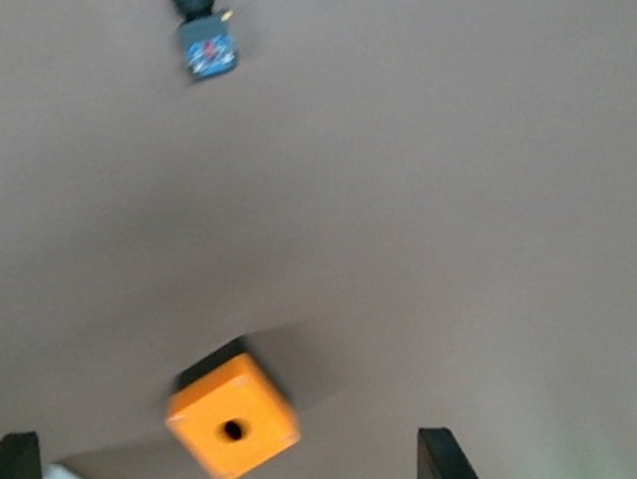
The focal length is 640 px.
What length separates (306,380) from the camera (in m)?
0.57

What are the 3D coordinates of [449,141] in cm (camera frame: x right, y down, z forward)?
(10.3, -7.8, 51.1)

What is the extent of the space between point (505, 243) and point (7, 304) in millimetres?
419

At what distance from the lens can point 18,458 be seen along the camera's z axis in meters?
0.15

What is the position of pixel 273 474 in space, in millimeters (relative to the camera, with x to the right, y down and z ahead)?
(-43, 219, 604)

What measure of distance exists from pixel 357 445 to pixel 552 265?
9.40 inches

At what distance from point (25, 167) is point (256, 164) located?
0.18 m

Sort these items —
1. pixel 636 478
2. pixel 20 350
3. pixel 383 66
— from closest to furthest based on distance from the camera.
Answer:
1. pixel 383 66
2. pixel 20 350
3. pixel 636 478

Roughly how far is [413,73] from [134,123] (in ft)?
0.71

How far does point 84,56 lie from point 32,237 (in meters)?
0.15

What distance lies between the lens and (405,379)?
585mm

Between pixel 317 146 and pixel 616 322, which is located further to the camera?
pixel 616 322

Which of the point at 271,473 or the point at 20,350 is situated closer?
the point at 20,350

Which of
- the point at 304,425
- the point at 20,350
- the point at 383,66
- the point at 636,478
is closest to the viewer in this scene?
the point at 383,66

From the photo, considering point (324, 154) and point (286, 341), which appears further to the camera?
point (286, 341)

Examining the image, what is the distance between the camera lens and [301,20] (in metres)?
0.46

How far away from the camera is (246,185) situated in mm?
503

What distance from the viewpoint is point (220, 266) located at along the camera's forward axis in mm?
524

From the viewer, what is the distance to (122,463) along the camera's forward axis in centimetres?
57.9

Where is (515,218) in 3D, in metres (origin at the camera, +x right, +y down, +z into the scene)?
(0.163, -0.018, 0.543)

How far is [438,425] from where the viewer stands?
0.61 meters

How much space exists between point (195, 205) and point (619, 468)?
48.7 cm

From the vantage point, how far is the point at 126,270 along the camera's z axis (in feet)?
1.69
